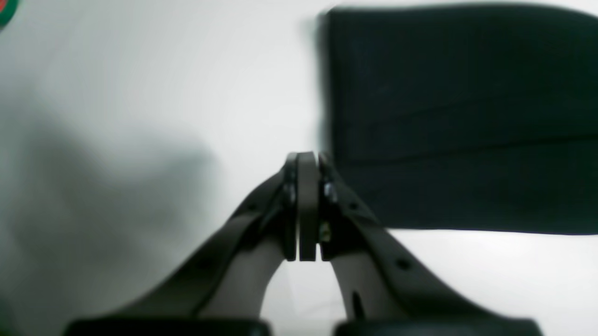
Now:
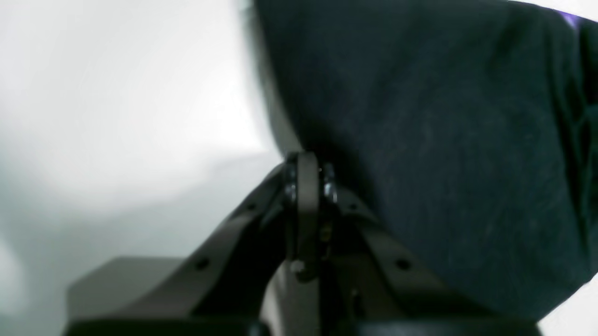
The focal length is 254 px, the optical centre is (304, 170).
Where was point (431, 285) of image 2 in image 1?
on the gripper
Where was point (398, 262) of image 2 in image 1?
on the gripper
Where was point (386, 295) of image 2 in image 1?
on the gripper
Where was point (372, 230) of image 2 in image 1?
on the gripper
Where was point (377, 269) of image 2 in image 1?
on the gripper
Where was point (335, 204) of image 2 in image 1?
on the gripper
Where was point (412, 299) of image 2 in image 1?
on the gripper
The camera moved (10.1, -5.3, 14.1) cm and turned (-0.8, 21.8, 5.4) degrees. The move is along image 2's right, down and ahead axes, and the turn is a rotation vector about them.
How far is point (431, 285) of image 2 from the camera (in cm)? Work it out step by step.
In image 1: it moves with the camera, so can't triangulate
Depth by eye ≈ 5.7 cm
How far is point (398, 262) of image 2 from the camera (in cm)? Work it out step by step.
In image 1: it moves with the camera, so can't triangulate
Depth by eye ≈ 6.5 cm
